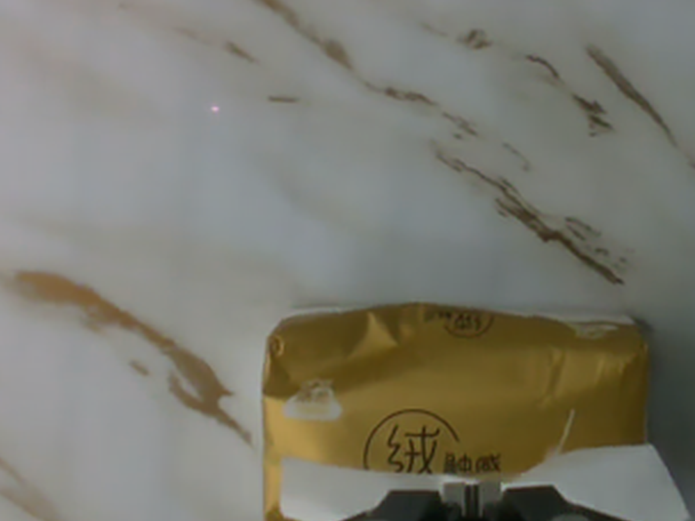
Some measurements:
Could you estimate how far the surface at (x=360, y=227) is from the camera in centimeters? 38.0 cm.
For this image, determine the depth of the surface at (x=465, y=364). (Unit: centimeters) 33.4 cm.
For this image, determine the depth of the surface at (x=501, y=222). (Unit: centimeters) 37.4 cm.
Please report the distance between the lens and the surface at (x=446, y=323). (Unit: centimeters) 34.5 cm.
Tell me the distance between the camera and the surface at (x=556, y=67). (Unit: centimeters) 36.4 cm.
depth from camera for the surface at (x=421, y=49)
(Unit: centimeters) 37.0 cm.
